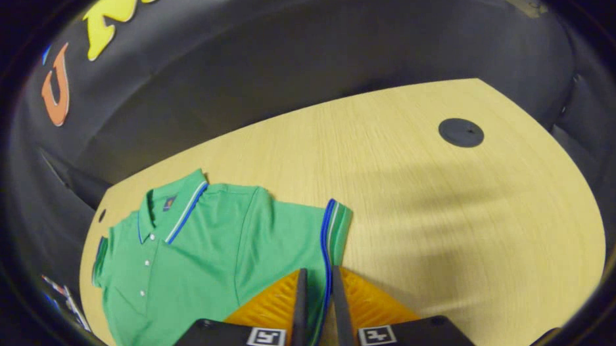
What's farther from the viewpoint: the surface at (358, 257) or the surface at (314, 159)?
The surface at (314, 159)
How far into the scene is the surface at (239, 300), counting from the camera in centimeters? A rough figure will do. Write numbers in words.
Fourteen centimetres
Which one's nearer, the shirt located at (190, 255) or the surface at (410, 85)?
The shirt located at (190, 255)
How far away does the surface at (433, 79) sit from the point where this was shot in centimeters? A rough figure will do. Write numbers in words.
Twenty-six centimetres
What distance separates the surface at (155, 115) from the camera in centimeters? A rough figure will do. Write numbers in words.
Thirty-one centimetres
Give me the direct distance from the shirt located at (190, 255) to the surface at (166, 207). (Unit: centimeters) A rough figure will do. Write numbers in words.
Thirteen centimetres
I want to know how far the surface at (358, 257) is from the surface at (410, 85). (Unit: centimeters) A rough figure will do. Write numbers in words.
Twenty-nine centimetres
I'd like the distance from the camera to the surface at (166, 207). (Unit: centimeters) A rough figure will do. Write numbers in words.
Twenty-seven centimetres
